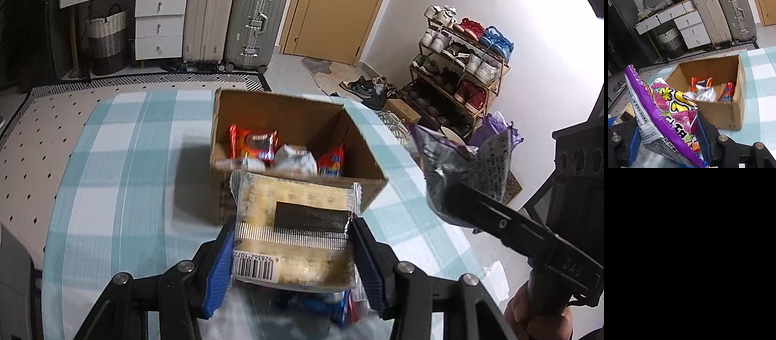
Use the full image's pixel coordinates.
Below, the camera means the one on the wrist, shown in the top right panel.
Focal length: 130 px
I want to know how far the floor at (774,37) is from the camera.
1.32 metres
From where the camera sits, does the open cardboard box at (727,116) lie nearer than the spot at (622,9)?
yes
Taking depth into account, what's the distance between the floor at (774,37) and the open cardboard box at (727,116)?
1.62 metres
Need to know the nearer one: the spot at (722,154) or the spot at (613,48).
the spot at (722,154)
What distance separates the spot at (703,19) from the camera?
1.46 metres
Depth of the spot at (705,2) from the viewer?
1.30 metres
